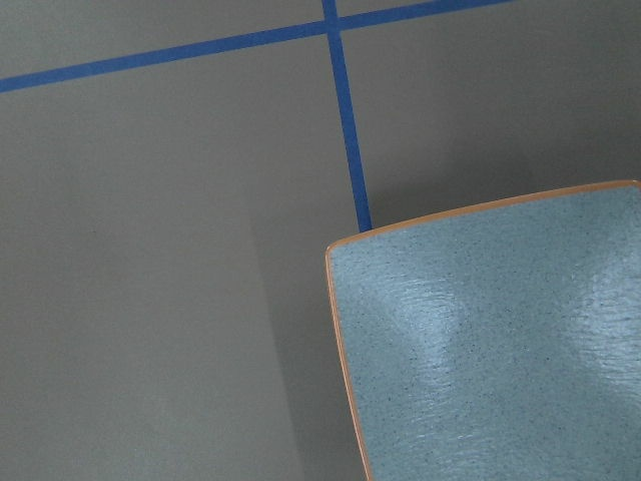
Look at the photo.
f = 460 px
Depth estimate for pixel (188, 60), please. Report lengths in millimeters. roughly 354 millimeters
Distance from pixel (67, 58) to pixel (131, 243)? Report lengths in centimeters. roughly 14.9 centimeters
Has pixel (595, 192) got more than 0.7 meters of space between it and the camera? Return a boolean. false
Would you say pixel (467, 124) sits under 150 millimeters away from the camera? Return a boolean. false
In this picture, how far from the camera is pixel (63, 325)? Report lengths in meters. roughly 0.365 meters
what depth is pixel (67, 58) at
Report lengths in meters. roughly 0.355 meters
